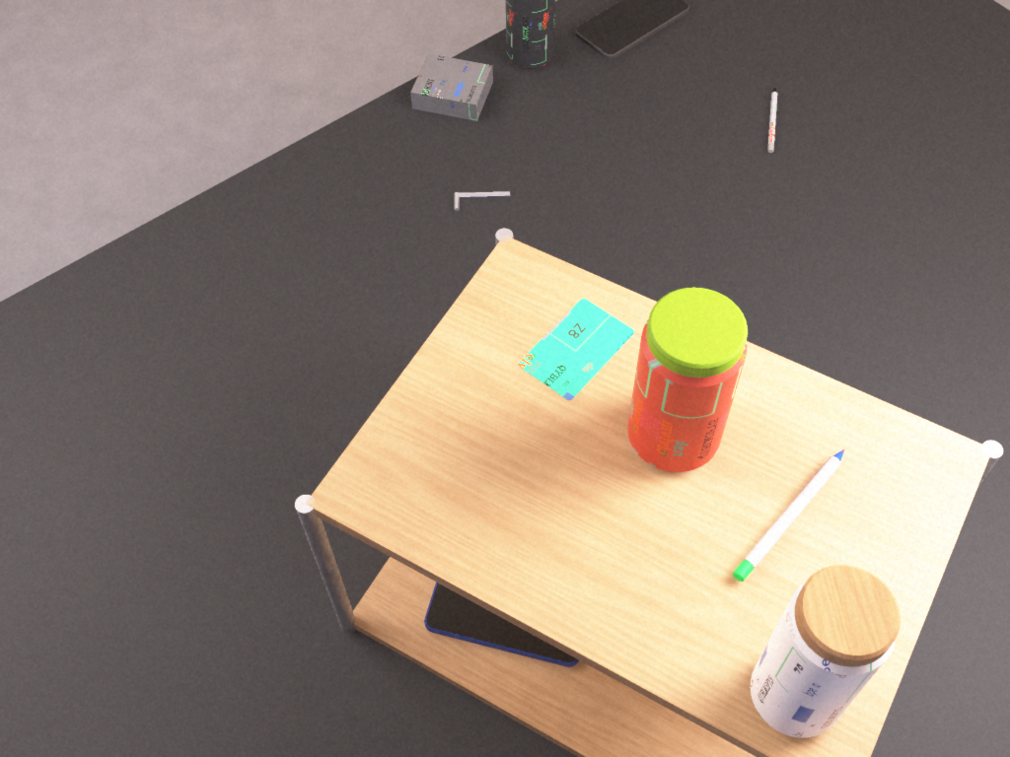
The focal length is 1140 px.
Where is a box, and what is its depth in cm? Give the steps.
Pixel: (452, 87)
Edges: (417, 80), (487, 93)
Size in the image = √((487 − 417)² + (93 − 80)²) = 71 px
True size ≈ 8.9 cm
Distance from the camera = focal length × true size ÷ size in the image = 1140 × 8.9 ÷ 71 = 142.9 cm
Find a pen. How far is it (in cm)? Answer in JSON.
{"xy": [772, 121], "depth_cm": 137.8}
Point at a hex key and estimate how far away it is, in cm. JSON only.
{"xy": [476, 194], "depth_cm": 132.5}
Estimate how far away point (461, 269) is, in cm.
127.1
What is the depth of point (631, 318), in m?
0.924
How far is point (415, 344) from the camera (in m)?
1.217
